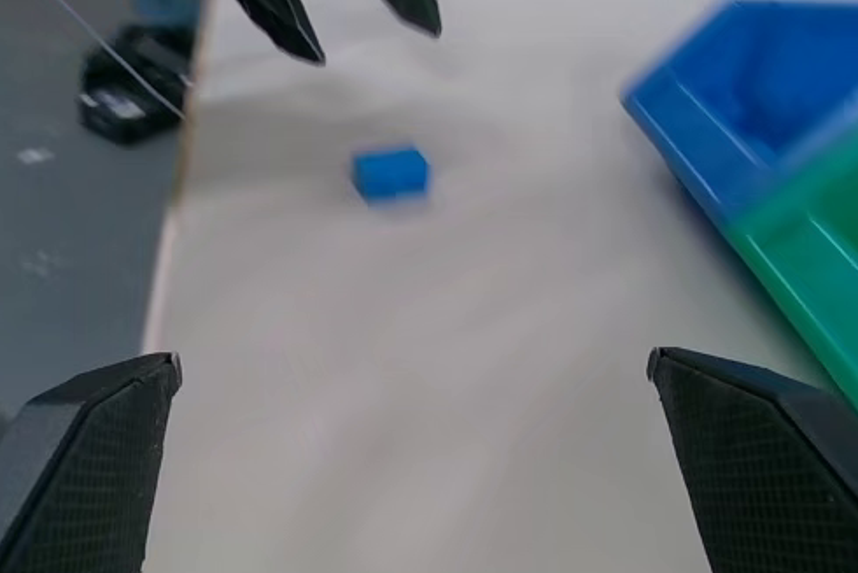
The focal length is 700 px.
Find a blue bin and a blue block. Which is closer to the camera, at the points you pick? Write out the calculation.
Blue bin: at (774, 77), depth ≈ 34.2 cm
Blue block: at (393, 174), depth ≈ 30.9 cm
Depths: 30.9 < 34.2
Answer: blue block
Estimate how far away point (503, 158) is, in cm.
36.1
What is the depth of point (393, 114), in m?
0.39
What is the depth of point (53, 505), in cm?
6.3
